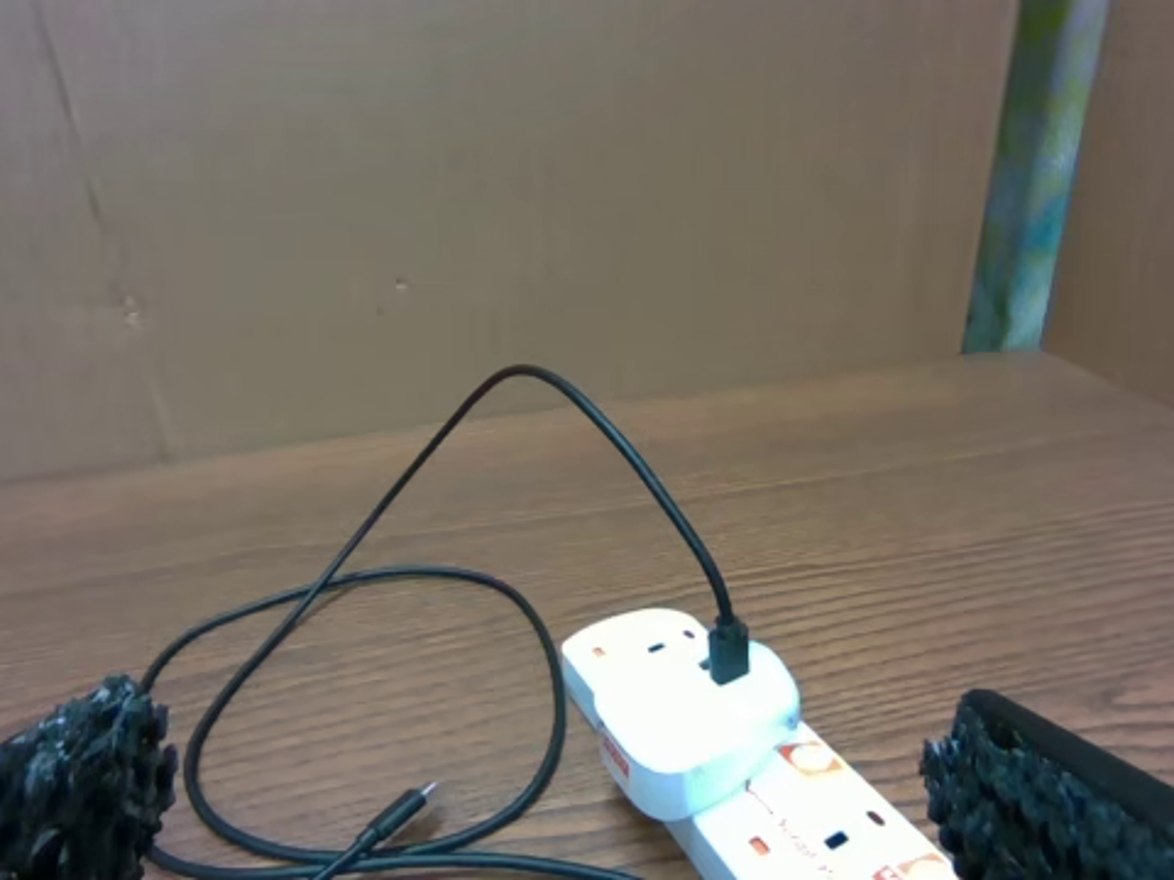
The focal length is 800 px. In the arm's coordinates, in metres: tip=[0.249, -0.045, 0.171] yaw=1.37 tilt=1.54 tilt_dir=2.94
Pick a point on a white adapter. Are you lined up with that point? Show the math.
White adapter: at (688, 732)
Spot straight below the gripper: below the picture
Gap right in the picture: about 0.032 m
Gap up in the picture: about 0.123 m
Picture right, in the arm's axes = (cos(yaw), sin(yaw)) = (cos(1.37), sin(1.37)) = (0.199, 0.980)
Picture up, in the arm's axes = (-sin(yaw), cos(yaw)) = (-0.980, 0.199)
Move = gap right * picture right + gap up * picture up = 0.032 * (0.199, 0.980) + 0.123 * (-0.980, 0.199) = (-0.114, 0.056) m
Goal = tip + move = (0.249, -0.045) + (-0.114, 0.056) = (0.135, 0.011) m
Length of the move = sqrt((-0.114)^2 + 0.056^2) = 0.127 m
Lined up (within 0.02 m)? 0.127 >= 0.02, so no
